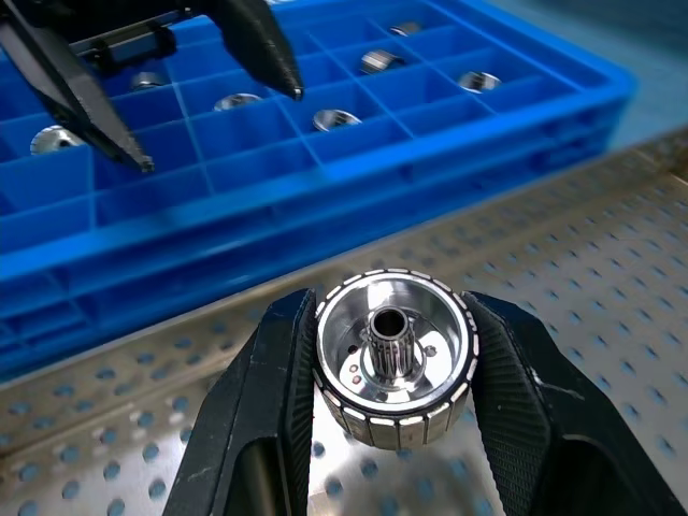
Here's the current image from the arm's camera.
How far is point (x=682, y=266) from me, looking through this camera, in centimeters? Just the number.
=> 21.3
Please tell me the depth of point (x=597, y=186) as seen from the camera. [centimeters] Just the number.
=> 22.8
Give me the depth of point (x=244, y=197). [centimeters] Just the number.
=> 17.1
Work out how far point (x=105, y=431) is from the camera's viewpoint. [centimeters] Just the number.
=> 16.6
From this vantage point, how far off is point (x=272, y=359), in centimeters? Just the number.
=> 7.1
Please determine how far apart point (x=221, y=330) and point (x=223, y=132) are. [centimeters] Just the number.
=> 13.6
What depth would a depth sensor at the camera report for point (x=223, y=132), in centimeters? Just the number.
=> 25.5
What's the depth to point (x=221, y=330), in centimeters? Just the number.
=> 17.3
